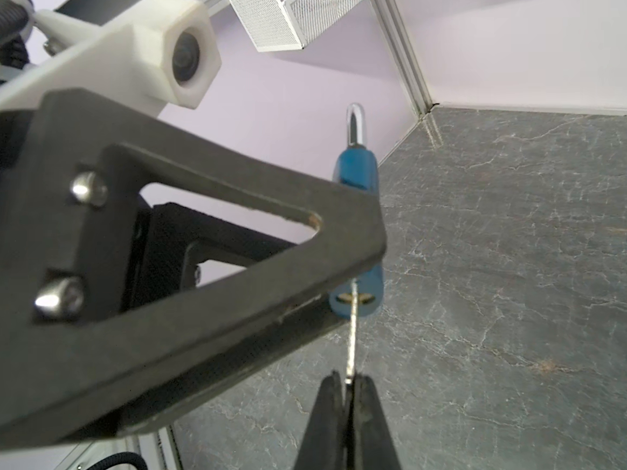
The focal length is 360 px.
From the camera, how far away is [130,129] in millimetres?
84

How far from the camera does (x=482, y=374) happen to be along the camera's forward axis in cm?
36.8

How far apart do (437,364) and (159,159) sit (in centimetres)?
38.7

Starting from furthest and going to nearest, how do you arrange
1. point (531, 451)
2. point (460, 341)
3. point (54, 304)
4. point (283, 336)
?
point (460, 341) > point (531, 451) > point (283, 336) > point (54, 304)

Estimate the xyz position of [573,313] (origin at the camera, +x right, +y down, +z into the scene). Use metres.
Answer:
(0.261, 0.073, 0.352)

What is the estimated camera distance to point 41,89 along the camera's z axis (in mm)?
109

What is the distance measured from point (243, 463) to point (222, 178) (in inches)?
18.08

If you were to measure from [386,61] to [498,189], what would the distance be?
37.8cm

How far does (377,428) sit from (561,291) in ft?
1.285

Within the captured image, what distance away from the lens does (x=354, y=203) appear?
0.087 meters

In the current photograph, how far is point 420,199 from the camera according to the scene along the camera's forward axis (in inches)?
22.87

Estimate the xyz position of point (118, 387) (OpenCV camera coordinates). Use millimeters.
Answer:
(-33, 24, 70)

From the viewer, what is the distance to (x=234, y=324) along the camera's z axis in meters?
0.075

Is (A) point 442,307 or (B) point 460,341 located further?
(A) point 442,307

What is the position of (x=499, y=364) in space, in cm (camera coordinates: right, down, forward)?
(18.7, 11.9, 36.4)

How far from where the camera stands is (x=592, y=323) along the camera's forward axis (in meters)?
0.338

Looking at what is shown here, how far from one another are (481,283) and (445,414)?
145 mm

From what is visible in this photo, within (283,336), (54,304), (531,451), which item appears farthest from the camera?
(531,451)

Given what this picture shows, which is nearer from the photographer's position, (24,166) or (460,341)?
(24,166)

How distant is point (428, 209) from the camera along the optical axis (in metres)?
0.557

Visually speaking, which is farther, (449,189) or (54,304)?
(449,189)

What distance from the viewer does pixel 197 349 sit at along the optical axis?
73mm

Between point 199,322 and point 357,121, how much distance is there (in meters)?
0.073
